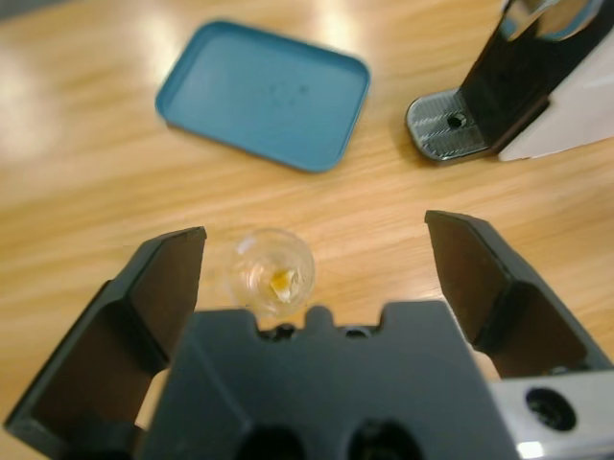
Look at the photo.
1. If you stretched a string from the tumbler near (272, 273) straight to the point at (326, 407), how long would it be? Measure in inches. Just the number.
10.5
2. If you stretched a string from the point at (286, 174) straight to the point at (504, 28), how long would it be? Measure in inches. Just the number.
9.1
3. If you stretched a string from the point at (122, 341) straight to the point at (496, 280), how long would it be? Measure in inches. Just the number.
3.9
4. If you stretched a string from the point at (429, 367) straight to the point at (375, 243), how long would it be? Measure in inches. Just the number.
10.8
